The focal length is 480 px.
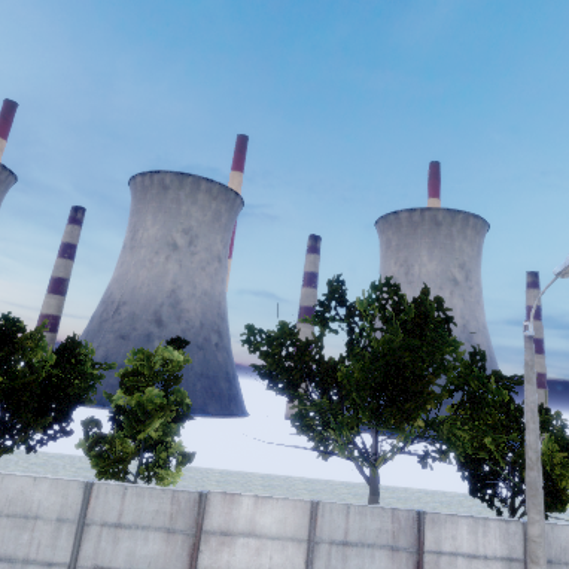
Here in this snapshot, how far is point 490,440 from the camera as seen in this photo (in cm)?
1854

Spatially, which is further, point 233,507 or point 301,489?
point 301,489

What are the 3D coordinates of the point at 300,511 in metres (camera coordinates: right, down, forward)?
(0.47, 5.93, 13.20)

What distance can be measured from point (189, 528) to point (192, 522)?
0.15m

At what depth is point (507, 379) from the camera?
1645 centimetres

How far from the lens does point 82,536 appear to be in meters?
12.7

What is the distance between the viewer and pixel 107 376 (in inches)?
3173

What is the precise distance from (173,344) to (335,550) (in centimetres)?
950

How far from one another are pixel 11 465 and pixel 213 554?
2477cm

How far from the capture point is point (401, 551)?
43.2 feet

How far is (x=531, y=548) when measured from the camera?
12.1 m

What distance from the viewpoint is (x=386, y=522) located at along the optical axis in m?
13.3

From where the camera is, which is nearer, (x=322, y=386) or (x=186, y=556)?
(x=186, y=556)

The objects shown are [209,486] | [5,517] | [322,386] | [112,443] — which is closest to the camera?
[5,517]

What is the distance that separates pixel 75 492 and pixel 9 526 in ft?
5.39

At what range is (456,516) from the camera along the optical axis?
13.4m

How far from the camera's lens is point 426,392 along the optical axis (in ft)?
45.0

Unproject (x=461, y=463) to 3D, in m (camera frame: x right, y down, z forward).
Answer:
(7.36, 7.37, 20.24)

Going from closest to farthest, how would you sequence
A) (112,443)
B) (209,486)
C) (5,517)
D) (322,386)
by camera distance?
1. (5,517)
2. (112,443)
3. (322,386)
4. (209,486)

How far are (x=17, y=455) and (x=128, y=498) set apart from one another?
2751 centimetres

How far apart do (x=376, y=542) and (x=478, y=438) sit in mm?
8905

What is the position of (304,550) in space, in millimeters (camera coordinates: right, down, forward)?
(574, 6813, 13048)
